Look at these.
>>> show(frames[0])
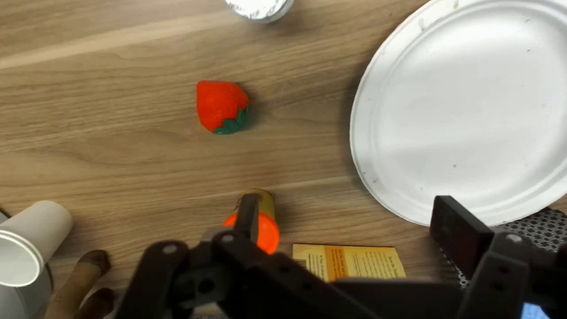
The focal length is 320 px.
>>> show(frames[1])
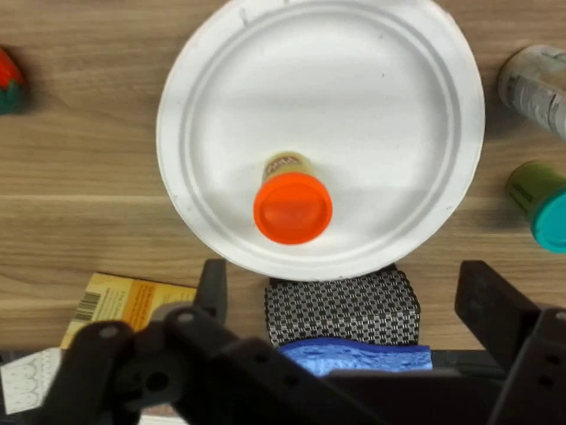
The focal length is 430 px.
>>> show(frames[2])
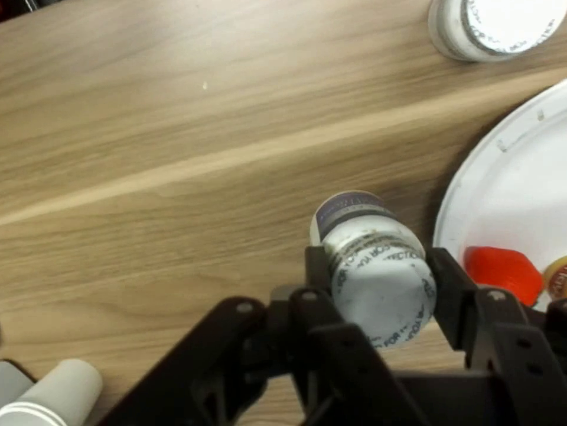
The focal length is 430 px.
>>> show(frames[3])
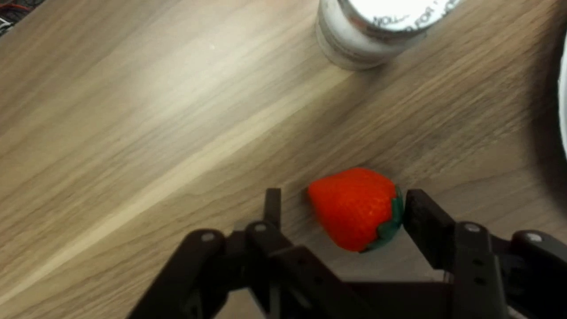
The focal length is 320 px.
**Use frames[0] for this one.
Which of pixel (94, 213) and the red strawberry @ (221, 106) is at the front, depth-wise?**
The red strawberry @ (221, 106) is nearer.

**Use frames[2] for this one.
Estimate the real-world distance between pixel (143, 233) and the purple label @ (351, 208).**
7.8 inches or so.

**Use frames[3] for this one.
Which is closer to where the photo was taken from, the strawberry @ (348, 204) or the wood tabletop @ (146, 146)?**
Looks like the strawberry.

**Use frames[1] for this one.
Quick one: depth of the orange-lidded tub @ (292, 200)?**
Its depth is about 10.6 inches.

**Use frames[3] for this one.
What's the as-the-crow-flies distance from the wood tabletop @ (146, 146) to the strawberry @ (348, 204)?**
Best guess: 4.9 inches.

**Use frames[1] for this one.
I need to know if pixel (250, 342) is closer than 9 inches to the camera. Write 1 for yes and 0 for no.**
1

